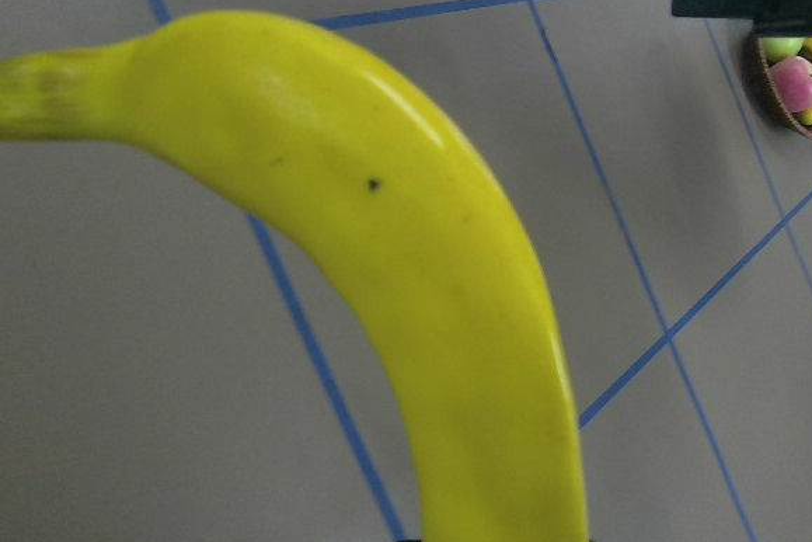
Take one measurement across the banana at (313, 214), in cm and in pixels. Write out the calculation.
Actual size ≈ 14.6 cm
Endpoints: (135, 40), (582, 479)
Size in pixels = √((582 - 135)² + (479 - 40)²) = 627 px
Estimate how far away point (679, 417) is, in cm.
65.9
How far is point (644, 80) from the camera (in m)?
0.77
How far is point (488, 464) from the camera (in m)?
0.14
